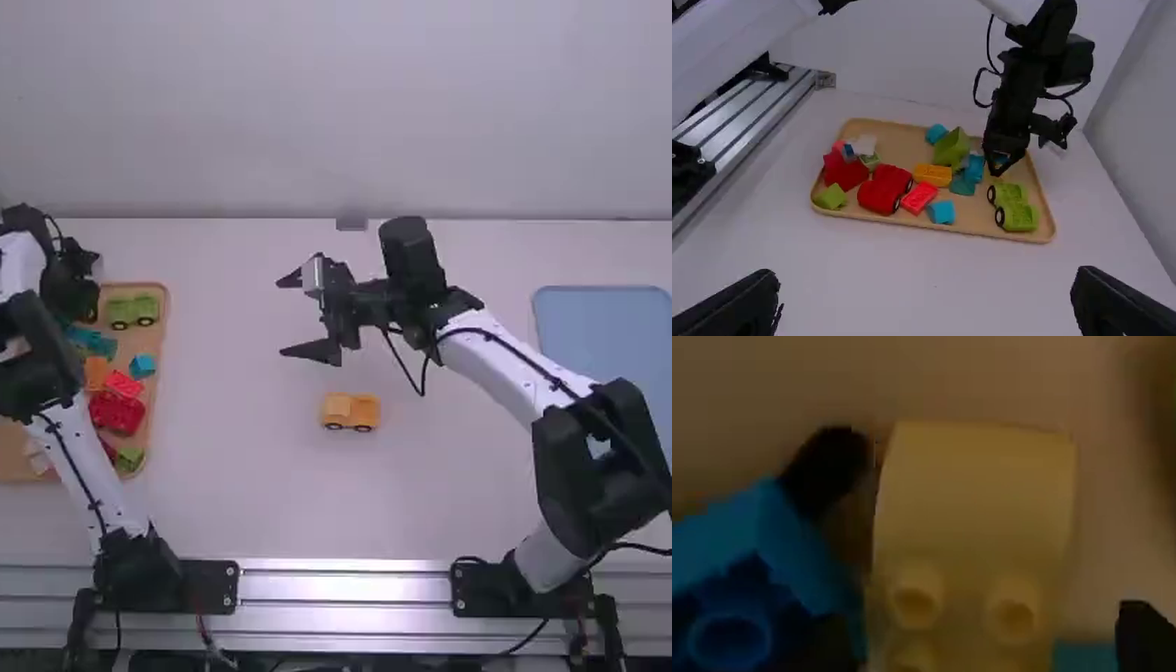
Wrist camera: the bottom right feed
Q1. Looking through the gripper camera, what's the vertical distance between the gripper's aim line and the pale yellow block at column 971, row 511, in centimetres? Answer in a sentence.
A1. The gripper's vertical error to the pale yellow block at column 971, row 511, expressed in its own frame, is 2.0 centimeters up.

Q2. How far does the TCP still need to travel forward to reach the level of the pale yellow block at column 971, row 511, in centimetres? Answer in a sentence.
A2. The gripper's remaining advance to be level with the pale yellow block at column 971, row 511 is 0.7 centimeters.

